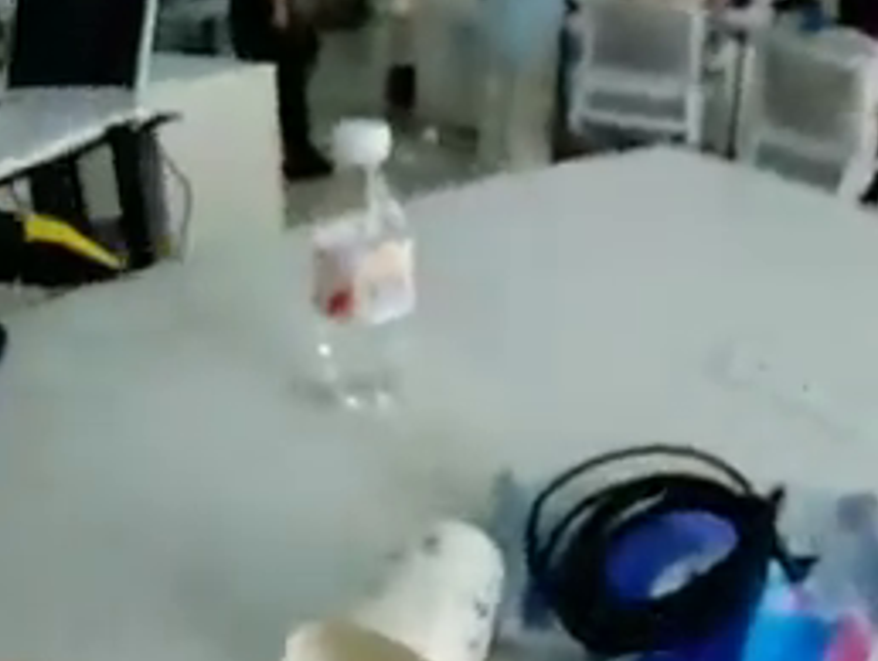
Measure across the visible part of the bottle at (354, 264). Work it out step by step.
Real size ≈ 5.7 cm
Opposite edges: (314, 264), (413, 264)
Apparent size = 413 − 314 = 99 px
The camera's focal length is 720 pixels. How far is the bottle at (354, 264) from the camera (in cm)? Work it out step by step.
Distance = focal length × real size / apparent size = 720 × 5.7 / 99 = 41.5 cm
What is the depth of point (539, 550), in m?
0.321
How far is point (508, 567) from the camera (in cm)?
33.1
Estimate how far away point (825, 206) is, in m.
0.901
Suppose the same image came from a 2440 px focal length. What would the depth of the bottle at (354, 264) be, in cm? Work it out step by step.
Distance = focal length × real size / apparent size = 2440 × 5.7 / 99 = 140.5 cm
